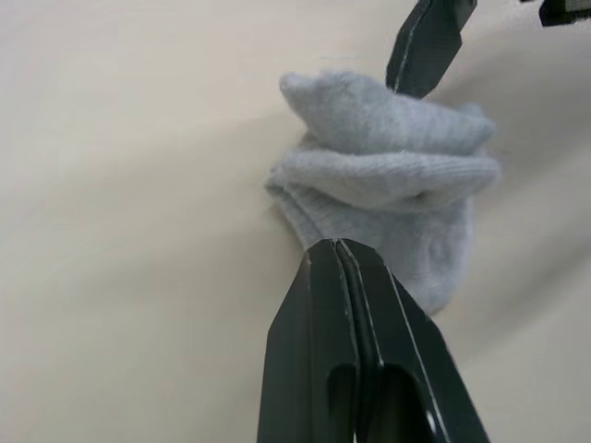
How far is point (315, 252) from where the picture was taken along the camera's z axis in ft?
0.262

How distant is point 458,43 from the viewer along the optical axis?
0.137 m

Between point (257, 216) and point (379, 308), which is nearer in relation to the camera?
point (379, 308)

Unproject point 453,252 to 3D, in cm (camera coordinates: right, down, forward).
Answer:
(5.6, 1.1, 12.9)

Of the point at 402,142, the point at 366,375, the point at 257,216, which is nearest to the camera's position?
the point at 366,375

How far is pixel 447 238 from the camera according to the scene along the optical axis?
0.129 metres

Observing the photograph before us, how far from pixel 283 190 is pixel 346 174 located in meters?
0.040

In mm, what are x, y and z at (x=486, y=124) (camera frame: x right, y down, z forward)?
(61, -31, 115)

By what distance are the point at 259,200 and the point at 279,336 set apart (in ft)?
0.304

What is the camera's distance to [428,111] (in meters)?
0.103

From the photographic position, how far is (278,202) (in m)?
0.143

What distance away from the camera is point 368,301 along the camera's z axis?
0.065m

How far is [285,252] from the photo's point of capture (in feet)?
0.457

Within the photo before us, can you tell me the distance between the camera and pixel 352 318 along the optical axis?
63mm

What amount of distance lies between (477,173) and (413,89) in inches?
1.57

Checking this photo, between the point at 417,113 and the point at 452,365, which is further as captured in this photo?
the point at 417,113

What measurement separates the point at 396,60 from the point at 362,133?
0.044m

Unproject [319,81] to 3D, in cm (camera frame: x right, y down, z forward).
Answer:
(0.6, -3.7, 9.8)

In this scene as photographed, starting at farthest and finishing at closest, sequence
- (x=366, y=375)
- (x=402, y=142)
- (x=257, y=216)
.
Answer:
(x=257, y=216), (x=402, y=142), (x=366, y=375)

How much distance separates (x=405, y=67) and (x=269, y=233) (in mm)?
78

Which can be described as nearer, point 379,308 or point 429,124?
point 379,308

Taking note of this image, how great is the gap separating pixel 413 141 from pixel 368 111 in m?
0.015

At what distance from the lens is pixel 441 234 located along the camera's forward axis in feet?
0.422
